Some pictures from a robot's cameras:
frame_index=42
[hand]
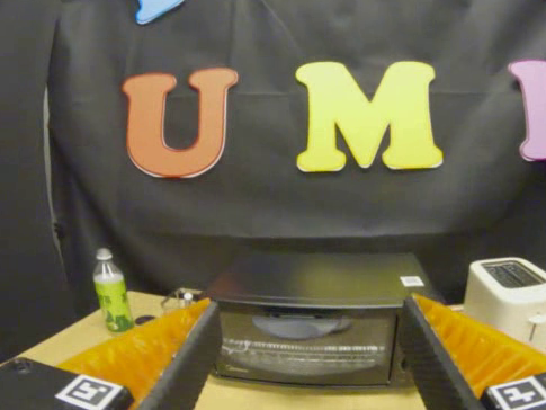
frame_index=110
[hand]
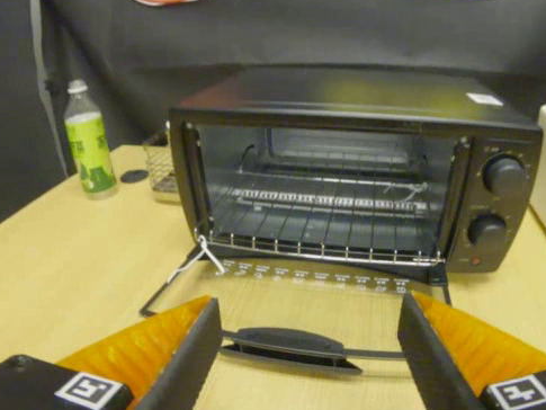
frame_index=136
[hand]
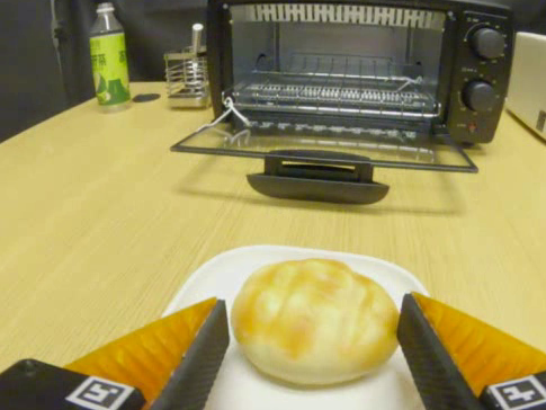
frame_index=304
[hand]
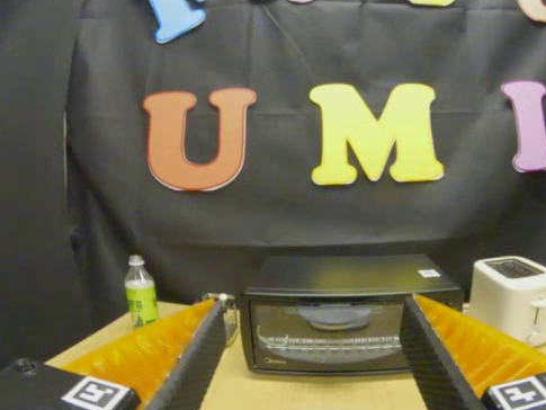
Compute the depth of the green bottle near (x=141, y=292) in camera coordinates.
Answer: 67.9 cm
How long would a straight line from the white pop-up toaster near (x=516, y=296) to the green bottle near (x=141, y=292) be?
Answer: 68.5 cm
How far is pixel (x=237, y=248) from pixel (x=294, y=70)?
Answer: 57.6 cm
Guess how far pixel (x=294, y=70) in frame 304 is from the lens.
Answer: 96.1 cm
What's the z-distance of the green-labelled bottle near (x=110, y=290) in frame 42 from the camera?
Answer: 63.9 cm
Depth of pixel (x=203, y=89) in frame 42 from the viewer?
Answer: 89.3 cm
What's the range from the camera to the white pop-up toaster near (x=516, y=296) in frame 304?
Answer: 50.8 cm
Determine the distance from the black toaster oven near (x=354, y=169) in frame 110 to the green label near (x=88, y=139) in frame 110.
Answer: 40.6 cm
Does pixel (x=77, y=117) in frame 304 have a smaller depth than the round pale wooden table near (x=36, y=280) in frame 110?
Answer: no
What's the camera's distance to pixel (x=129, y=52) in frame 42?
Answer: 92.7 cm
